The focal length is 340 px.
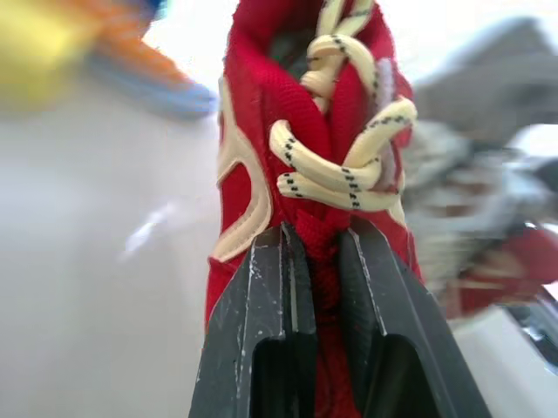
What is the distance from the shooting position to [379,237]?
2.86 inches

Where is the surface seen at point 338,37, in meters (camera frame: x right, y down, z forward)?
(0.014, -0.040, 0.081)

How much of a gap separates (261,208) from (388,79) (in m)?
0.044

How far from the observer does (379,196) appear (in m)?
0.077

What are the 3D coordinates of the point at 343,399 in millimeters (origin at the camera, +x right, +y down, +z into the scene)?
(13, 40, 72)

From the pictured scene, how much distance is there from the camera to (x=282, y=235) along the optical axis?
0.253ft

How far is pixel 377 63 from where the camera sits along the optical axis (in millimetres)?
80

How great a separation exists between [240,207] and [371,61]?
2.34 inches

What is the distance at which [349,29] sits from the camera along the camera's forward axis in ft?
0.278

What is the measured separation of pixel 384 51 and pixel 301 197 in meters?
0.040

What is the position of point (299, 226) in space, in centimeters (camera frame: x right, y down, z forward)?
(0.4, 0.5, 7.8)

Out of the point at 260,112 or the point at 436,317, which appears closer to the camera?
the point at 436,317

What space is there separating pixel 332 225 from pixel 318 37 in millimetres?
49

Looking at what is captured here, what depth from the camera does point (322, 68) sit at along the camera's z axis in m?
0.085

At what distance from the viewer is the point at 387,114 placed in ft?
0.237

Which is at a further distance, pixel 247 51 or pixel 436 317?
pixel 247 51

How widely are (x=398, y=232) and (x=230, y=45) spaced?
70 millimetres

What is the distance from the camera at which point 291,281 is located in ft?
0.220

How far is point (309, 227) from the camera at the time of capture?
7.7cm

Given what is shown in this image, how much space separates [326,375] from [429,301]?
1.06 inches

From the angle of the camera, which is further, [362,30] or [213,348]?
[362,30]
